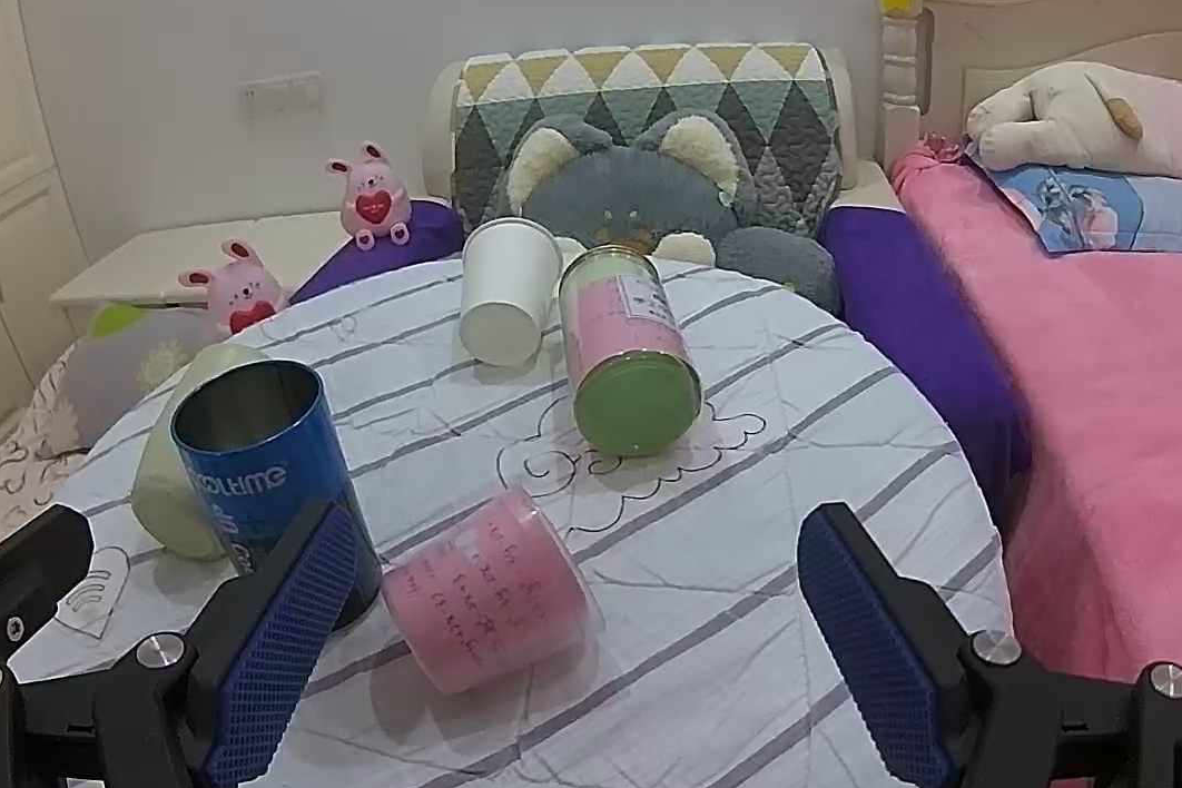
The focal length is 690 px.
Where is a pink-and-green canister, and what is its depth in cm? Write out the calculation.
Position in the image: (628, 351)
Opposite edges: (567, 361), (684, 342)
Apparent size = sqrt((684 - 567)^2 + (361 - 342)^2) = 119 px
Physical size ≈ 6.1 cm
Distance = focal length * physical size / apparent size = 690 * 6.1 / 119 = 35.4 cm
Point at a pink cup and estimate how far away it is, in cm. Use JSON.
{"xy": [489, 607], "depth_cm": 22.5}
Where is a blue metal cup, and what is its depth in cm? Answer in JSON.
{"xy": [275, 473], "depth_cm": 22.7}
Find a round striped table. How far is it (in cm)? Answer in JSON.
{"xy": [587, 774], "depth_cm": 20.4}
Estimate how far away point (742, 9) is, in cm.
112.0
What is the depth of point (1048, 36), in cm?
97.2
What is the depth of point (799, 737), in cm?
20.4
